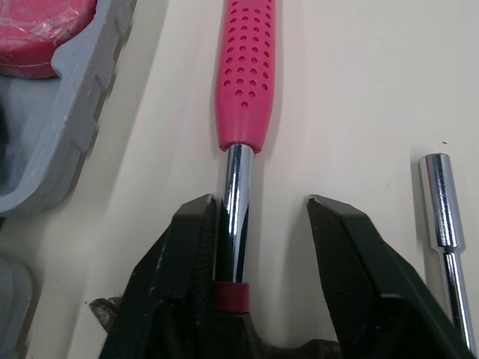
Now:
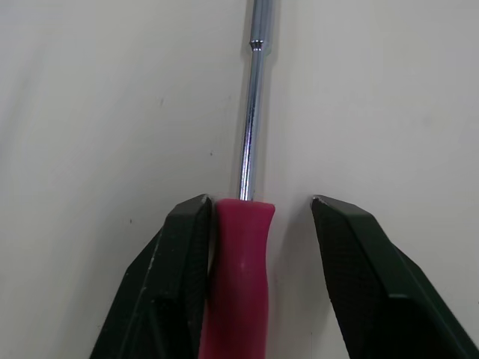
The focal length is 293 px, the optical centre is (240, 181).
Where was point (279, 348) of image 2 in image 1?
out of view
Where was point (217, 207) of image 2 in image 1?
moved
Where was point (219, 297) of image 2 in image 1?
moved
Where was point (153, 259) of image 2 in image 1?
on the gripper
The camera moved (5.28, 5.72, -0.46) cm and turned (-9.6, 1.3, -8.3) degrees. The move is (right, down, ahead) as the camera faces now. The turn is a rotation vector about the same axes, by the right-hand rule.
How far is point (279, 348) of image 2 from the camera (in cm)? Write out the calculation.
Match in image 1: out of view, so can't triangulate
Depth by eye ≈ 8.9 cm
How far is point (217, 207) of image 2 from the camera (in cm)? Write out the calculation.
Match in image 1: it moved, so can't triangulate
Depth by eye ≈ 9.9 cm
